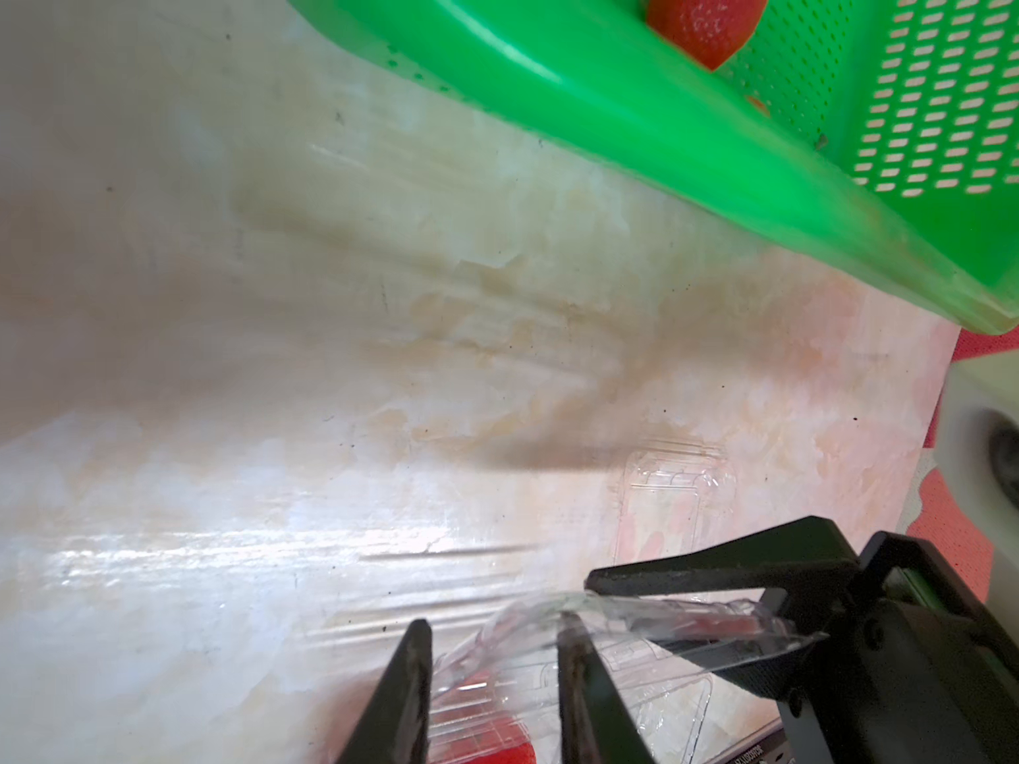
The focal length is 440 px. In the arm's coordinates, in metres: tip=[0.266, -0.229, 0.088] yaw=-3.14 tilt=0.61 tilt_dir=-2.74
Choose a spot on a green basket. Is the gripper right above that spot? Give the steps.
Green basket: at (915, 163)
Going straight down, the gripper lands at: (375, 495)
Gap right in the image ≈ 0.281 m
Gap up in the image ≈ 0.123 m
Image right, in the arm's axes = (cos(yaw), sin(yaw)) = (cos(-3.14), sin(-3.14)) = (-1.000, -0.002)
Image up, in the arm's axes = (-sin(yaw), cos(yaw)) = (0.002, -1.000)
Move = gap right * image right + gap up * image up = 0.281 * (-1.000, -0.002) + 0.123 * (0.002, -1.000) = (-0.281, -0.124) m
New position = tip + move = (0.266, -0.229) + (-0.281, -0.124) = (-0.015, -0.353) m
Distance to move = sqrt((-0.281)^2 + (-0.124)^2) = 0.307 m
Lined up (within 0.02 m)? 0.307 >= 0.02, so no
